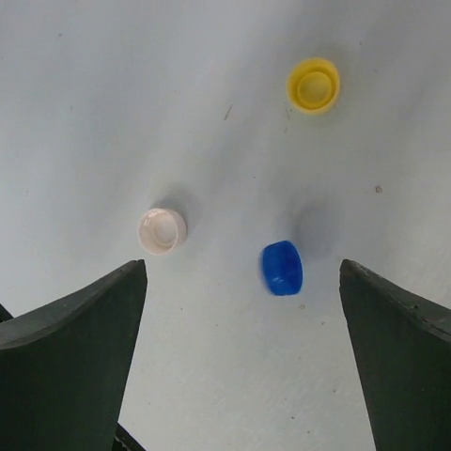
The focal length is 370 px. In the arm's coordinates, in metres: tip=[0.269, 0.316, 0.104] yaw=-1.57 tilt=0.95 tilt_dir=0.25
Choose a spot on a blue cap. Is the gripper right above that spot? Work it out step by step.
Blue cap: pixel (281, 260)
Going straight down, the gripper lands at: (279, 258)
Offset right in the image ≈ 0.001 m
Offset up in the image ≈ -0.001 m
Image right, in the arm's axes = (cos(yaw), sin(yaw)) = (cos(-1.57), sin(-1.57)) = (0.001, -1.000)
Image up, in the arm's axes = (-sin(yaw), cos(yaw)) = (1.000, 0.001)
Move = offset right · image right + offset up · image up = 0.001 · (0.001, -1.000) + (-0.001) · (1.000, 0.001) = (-0.001, -0.001) m
Goal = tip + move = (0.269, 0.316) + (-0.001, -0.001) = (0.268, 0.315) m
Distance to move = √((-0.001)² + (-0.001)²) = 0.001 m
Lined up (within 0.02 m)? 0.001 < 0.02, so yes
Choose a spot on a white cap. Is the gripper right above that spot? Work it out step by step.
White cap: pixel (162, 227)
Going straight down, the gripper lands at: (279, 258)
Offset right in the image ≈ -0.084 m
Offset up in the image ≈ 0.019 m
Image right, in the arm's axes = (cos(yaw), sin(yaw)) = (cos(-1.57), sin(-1.57)) = (0.001, -1.000)
Image up, in the arm's axes = (-sin(yaw), cos(yaw)) = (1.000, 0.001)
Move = offset right · image right + offset up · image up = -0.084 · (0.001, -1.000) + 0.019 · (1.000, 0.001) = (0.019, 0.084) m
Goal = tip + move = (0.269, 0.316) + (0.019, 0.084) = (0.288, 0.400) m
Distance to move = √(0.019² + 0.084²) = 0.086 m
Lined up (within 0.02 m)? 0.086 ≥ 0.02, so no
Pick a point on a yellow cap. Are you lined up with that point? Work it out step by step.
Yellow cap: pixel (314, 80)
Going straight down, the gripper lands at: (279, 258)
Offset right in the image ≈ 0.020 m
Offset up in the image ≈ 0.103 m
Image right, in the arm's axes = (cos(yaw), sin(yaw)) = (cos(-1.57), sin(-1.57)) = (0.001, -1.000)
Image up, in the arm's axes = (-sin(yaw), cos(yaw)) = (1.000, 0.001)
Move = offset right · image right + offset up · image up = 0.020 · (0.001, -1.000) + 0.103 · (1.000, 0.001) = (0.103, -0.020) m
Goal = tip + move = (0.269, 0.316) + (0.103, -0.020) = (0.372, 0.296) m
Distance to move = √(0.103² + (-0.020)²) = 0.105 m
Lined up (within 0.02 m)? 0.105 ≥ 0.02, so no
